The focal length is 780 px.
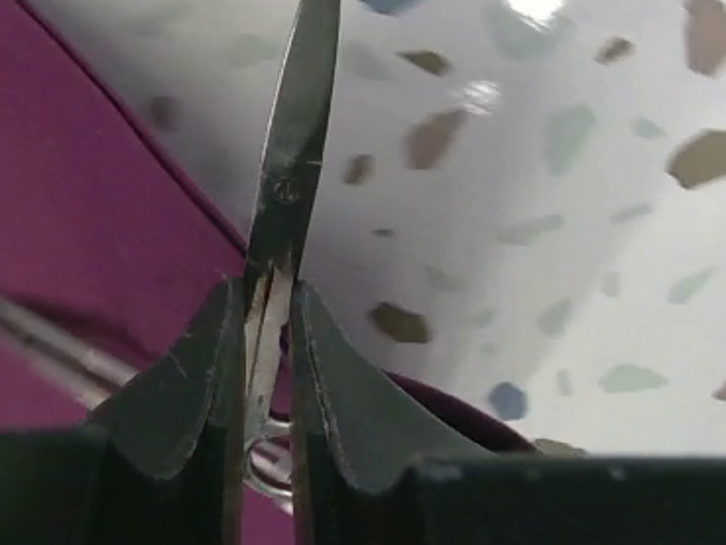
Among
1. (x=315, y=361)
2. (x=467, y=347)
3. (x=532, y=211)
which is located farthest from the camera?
(x=467, y=347)

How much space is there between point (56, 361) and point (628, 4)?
0.183 metres

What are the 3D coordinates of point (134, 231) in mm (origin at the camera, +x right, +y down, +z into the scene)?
(-60, -11, 197)

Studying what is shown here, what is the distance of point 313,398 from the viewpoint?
9.2 centimetres

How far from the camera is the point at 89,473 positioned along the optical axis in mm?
33

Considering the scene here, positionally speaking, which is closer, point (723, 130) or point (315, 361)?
point (315, 361)

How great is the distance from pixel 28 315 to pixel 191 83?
0.262 feet

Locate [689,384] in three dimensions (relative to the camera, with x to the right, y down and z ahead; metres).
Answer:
(0.101, 0.034, 0.256)

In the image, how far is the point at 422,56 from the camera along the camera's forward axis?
8.06 inches

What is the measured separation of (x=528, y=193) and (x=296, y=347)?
130 mm

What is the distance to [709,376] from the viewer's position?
0.833 ft

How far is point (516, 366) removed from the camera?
254 mm

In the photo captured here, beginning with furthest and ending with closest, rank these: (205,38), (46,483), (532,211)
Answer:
1. (532,211)
2. (205,38)
3. (46,483)

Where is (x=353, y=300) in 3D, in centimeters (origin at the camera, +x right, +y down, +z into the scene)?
(-0.4, 0.8, 24.3)

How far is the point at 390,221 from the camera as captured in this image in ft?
0.753

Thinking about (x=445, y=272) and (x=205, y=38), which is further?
(x=445, y=272)

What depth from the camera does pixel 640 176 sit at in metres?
0.220

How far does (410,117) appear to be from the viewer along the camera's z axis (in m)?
0.213

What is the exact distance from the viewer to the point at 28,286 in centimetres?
20.6

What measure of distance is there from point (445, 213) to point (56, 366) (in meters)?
0.123

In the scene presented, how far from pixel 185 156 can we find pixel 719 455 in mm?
200

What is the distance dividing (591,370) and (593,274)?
3.5 centimetres

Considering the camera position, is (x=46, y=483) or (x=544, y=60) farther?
(x=544, y=60)
